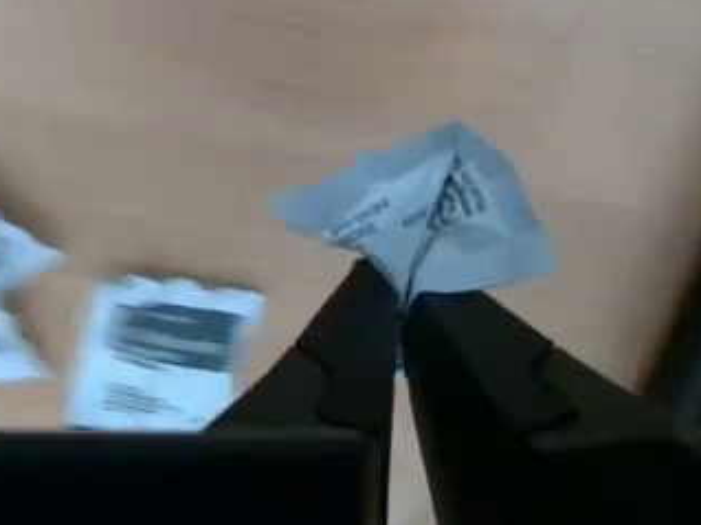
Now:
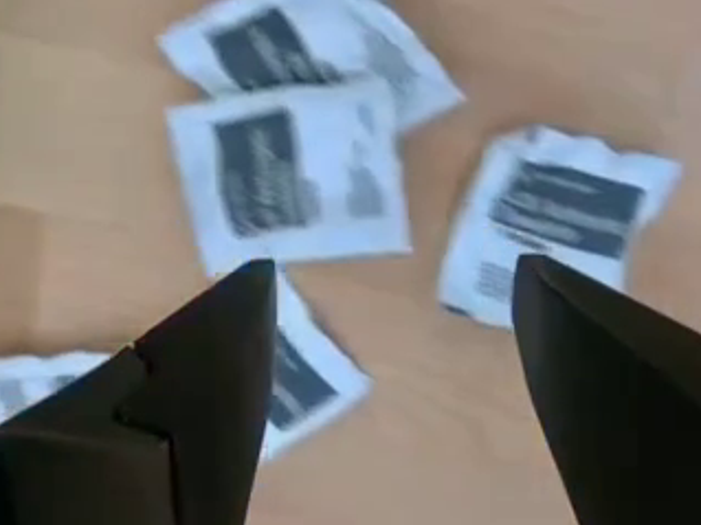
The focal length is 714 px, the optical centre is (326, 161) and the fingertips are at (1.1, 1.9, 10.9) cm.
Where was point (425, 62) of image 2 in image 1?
[11, 232]
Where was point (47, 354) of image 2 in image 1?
out of view
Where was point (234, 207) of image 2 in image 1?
out of view
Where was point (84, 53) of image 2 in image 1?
out of view
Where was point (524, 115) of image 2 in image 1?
[119, 261]
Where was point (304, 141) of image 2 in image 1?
out of view
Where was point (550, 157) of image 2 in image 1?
[149, 298]
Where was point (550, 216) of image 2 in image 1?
[157, 344]
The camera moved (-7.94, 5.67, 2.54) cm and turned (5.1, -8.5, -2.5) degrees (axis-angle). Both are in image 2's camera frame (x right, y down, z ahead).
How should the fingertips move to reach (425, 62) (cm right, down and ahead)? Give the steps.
In image 1: (11, 232)
Lens distortion: small
Corrected for the turn = (11, 232) rotated by (-5.1, 8.5, 2.5) degrees = (124, 280)
Shift in x = 124 − 425 = -301 px
Pixels from centre = 124 − 326 = -202 px
Depth = (focal length × move right − pixels from centre × move ahead) ÷ shift = (714 × (-7.94) − (-202) × 2.54) ÷ (-301) = (-5669.16 − (-513.08)) ÷ (-301) = -5156.08 ÷ (-301) = 17.1 cm
Right of the camera = (x − centre x) × depth ÷ focal length = (425 − 326) × 17.1 ÷ 714 = 2.4 cm
Down from the camera = (y − centre y) × depth ÷ focal length = (62 − 161) × 17.1 ÷ 714 = -2.4 cm
Offset = (right, down, depth) − fingertips = (2.4, -2.4, 17.1) − (1.1, 1.9, 10.9) = (1.3, -4.3, 6.2) cm
Between the fingers? no
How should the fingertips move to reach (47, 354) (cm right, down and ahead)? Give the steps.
In image 1: out of view, so can't triangulate
Estimated depth ≈ 20.9 cm
Right of the camera = (x − centre x) × depth ÷ focal length = (47 − 326) × 20.9 ÷ 714 = -8.2 cm
Down from the camera = (y − centre y) × depth ÷ focal length = (354 − 161) × 20.9 ÷ 714 = 5.6 cm
Offset = (right, down, depth) − fingertips = (-8.2, 5.6, 20.9) − (1.1, 1.9, 10.9) = (-9.3, 3.7, 10.0) cm
Between the fingers? no
